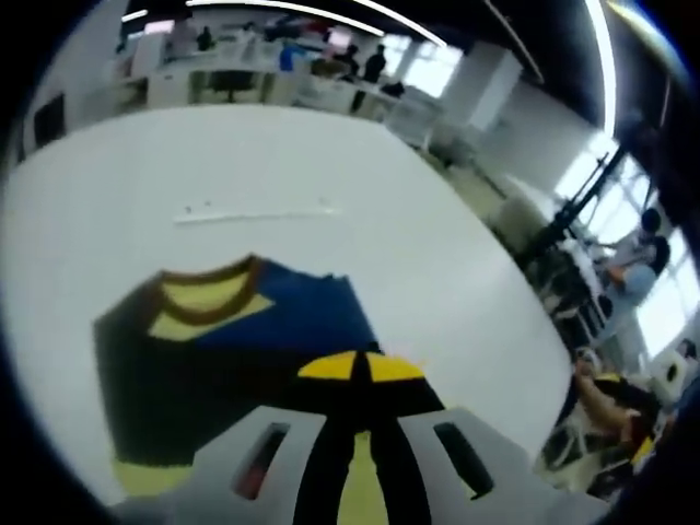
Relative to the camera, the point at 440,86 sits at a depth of 3646 mm.
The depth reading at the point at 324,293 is 275 mm.
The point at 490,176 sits 4090 mm from the camera.
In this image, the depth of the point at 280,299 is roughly 250 mm.
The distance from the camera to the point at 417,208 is 517 mm.
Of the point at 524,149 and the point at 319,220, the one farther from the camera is the point at 524,149.
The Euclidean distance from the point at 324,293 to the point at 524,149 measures 4975 mm.
